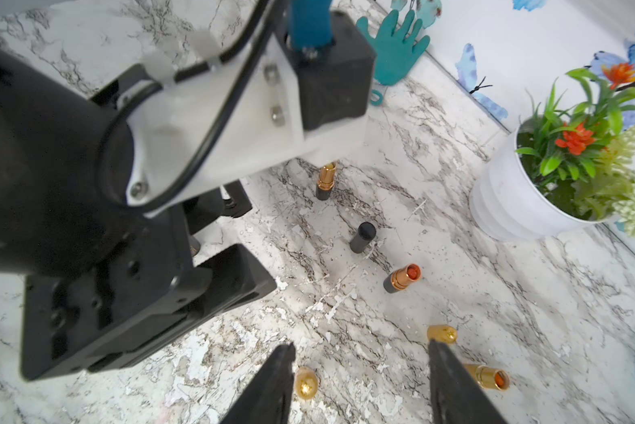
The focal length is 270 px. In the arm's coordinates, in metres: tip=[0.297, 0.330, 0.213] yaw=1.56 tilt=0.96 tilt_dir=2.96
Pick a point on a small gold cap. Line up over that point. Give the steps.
Small gold cap: at (304, 382)
Going straight down, the gripper lands at: (307, 359)
Offset right in the image: about -0.003 m
Offset up in the image: about -0.016 m
Image right, in the arm's axes = (cos(yaw), sin(yaw)) = (cos(1.56), sin(1.56)) = (0.011, 1.000)
Image up, in the arm's axes = (-sin(yaw), cos(yaw)) = (-1.000, 0.011)
Move = offset right * image right + offset up * image up = -0.003 * (0.011, 1.000) + (-0.016) * (-1.000, 0.011) = (0.016, -0.003) m
Target = tip + move = (0.297, 0.330) + (0.016, -0.003) = (0.313, 0.327) m
Length of the move = sqrt(0.016^2 + (-0.003)^2) = 0.016 m
Lined up before moving (within 0.02 m)? 0.016 < 0.02, so yes
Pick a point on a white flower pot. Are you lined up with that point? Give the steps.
White flower pot: at (506, 201)
Going straight down, the gripper lands at: (307, 359)
Offset right in the image: about 0.202 m
Offset up in the image: about 0.149 m
Image right, in the arm's axes = (cos(yaw), sin(yaw)) = (cos(1.56), sin(1.56)) = (0.011, 1.000)
Image up, in the arm's axes = (-sin(yaw), cos(yaw)) = (-1.000, 0.011)
Move = offset right * image right + offset up * image up = 0.202 * (0.011, 1.000) + 0.149 * (-1.000, 0.011) = (-0.147, 0.204) m
Target = tip + move = (0.297, 0.330) + (-0.147, 0.204) = (0.150, 0.534) m
Length of the move = sqrt((-0.147)^2 + 0.204^2) = 0.251 m
Lined up (within 0.02 m)? 0.251 >= 0.02, so no
